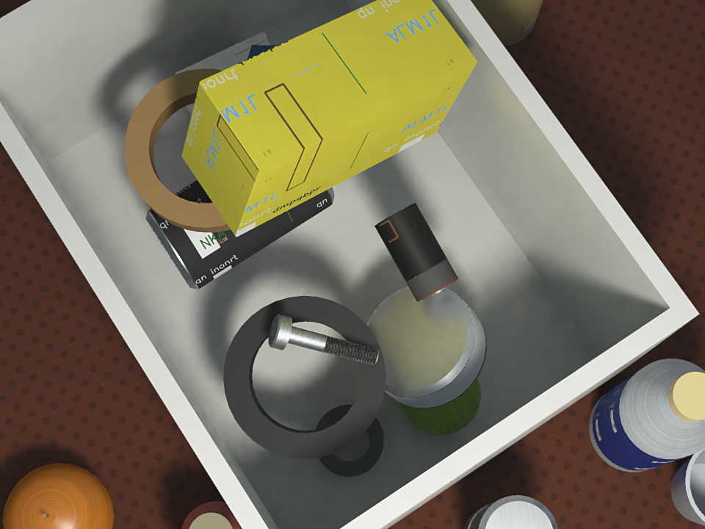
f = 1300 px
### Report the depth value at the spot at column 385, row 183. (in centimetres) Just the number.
103.5

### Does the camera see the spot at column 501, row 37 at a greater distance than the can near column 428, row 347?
yes

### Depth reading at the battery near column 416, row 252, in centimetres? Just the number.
88.8

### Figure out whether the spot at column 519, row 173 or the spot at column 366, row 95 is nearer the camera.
spot at column 366, row 95

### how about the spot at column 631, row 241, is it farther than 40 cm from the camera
yes

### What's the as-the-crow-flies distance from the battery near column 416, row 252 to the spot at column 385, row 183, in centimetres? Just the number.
15.9

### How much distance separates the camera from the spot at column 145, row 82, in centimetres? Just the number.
101.7

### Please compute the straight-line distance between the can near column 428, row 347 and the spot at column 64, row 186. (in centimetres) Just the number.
33.2

